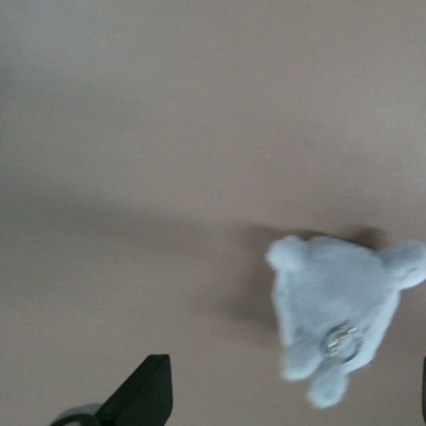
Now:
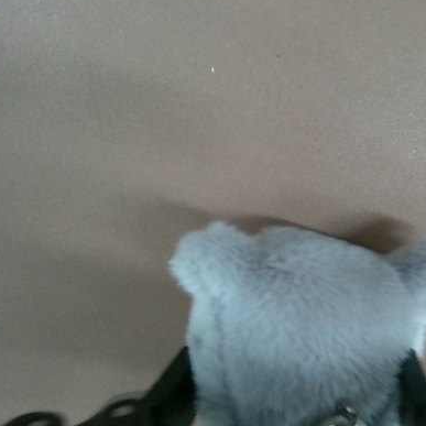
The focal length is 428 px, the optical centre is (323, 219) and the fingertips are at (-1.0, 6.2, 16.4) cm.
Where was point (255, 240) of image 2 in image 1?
[307, 244]
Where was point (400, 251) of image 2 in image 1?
[383, 250]
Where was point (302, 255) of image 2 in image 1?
[331, 252]
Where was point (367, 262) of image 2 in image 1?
[365, 255]
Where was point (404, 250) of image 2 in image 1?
[385, 250]
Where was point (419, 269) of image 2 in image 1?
[393, 259]
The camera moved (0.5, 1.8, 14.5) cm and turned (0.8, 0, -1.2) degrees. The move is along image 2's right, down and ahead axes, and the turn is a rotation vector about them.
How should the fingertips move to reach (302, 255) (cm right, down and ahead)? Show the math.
Same point in image 1: (331, 252)
Lens distortion: too large to triangulate
Depth by eye ~ 14.5 cm
Right of the camera = (x - centre x) * depth / focal length = (302 - 323) * 14.5 / 428 = -0.7 cm
Down from the camera = (y - centre y) * depth / focal length = (255 - 219) * 14.5 / 428 = 1.2 cm
From the fingertips = (right, down, depth) - fingertips = (-0.7, 1.2, 14.5) - (-1.0, 6.2, 16.4) = (0.3, -5.0, -1.9) cm
Between the fingers? no
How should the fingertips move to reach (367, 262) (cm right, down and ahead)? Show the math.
Same point in image 1: (365, 255)
Lens distortion: small
Corrected for the turn = (365, 255) rotated by (-0.8, 0, 1.2) degrees = (364, 262)
Parallax in x = 364 - 367 = -3 px, too small to triangulate
Depth by eye ~ 14.8 cm
Right of the camera = (x - centre x) * depth / focal length = (367 - 323) * 14.8 / 428 = 1.5 cm
Down from the camera = (y - centre y) * depth / focal length = (262 - 219) * 14.8 / 428 = 1.5 cm
From the fingertips = (right, down, depth) - fingertips = (1.5, 1.5, 14.8) - (-1.0, 6.2, 16.4) = (2.5, -4.7, -1.6) cm
Between the fingers? no
